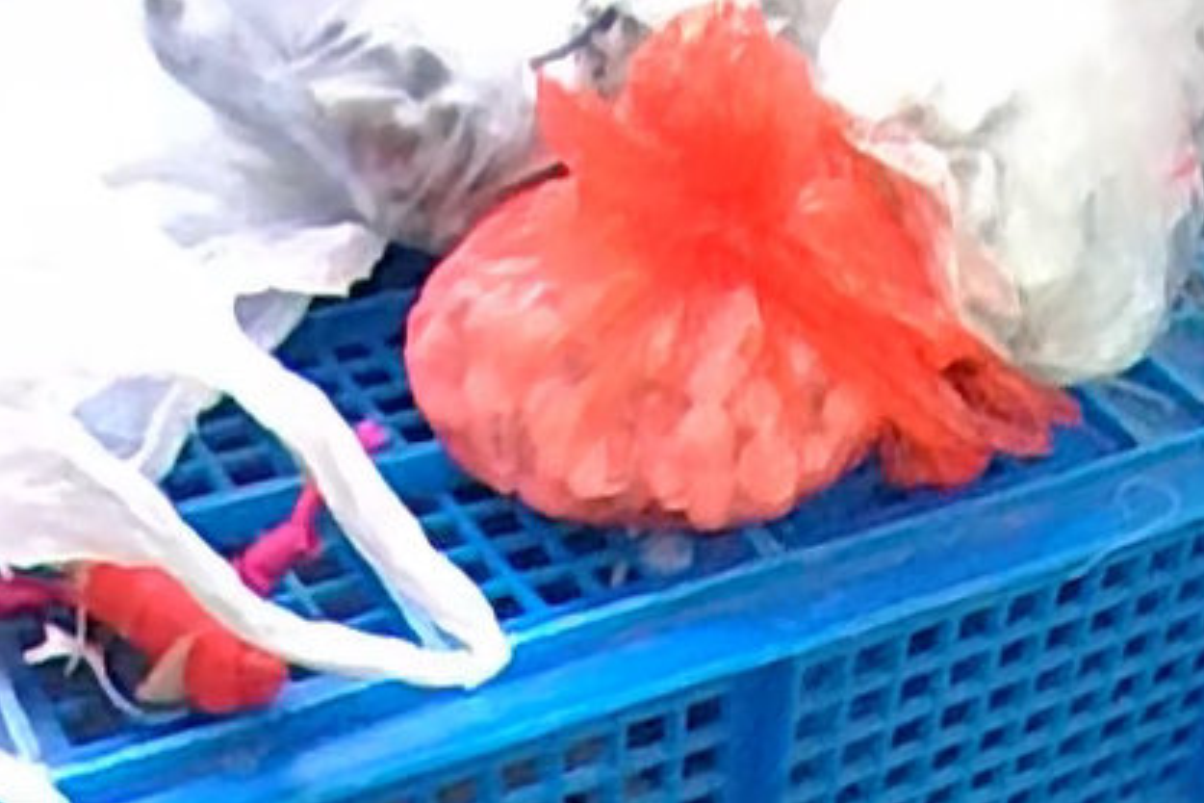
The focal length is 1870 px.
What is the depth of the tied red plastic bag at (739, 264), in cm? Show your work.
Opposite edges: (414, 404), (1076, 404)
Real size ≈ 17.3 cm
Apparent size = 1076 - 414 = 662 px
Depth = focal length × real size / apparent size = 1870 × 17.3 / 662 = 48.9 cm
